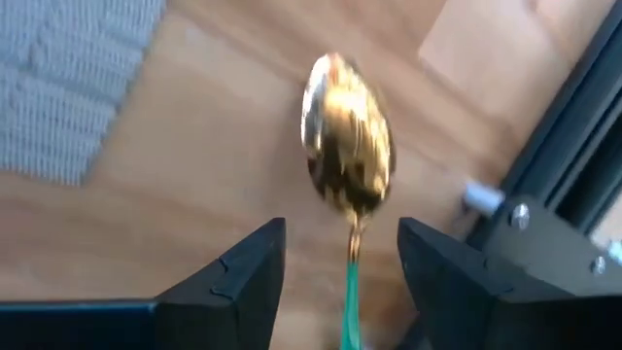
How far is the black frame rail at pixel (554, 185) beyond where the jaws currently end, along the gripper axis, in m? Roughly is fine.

0.06 m

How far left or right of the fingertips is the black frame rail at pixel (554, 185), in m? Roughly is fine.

right: 0.12 m

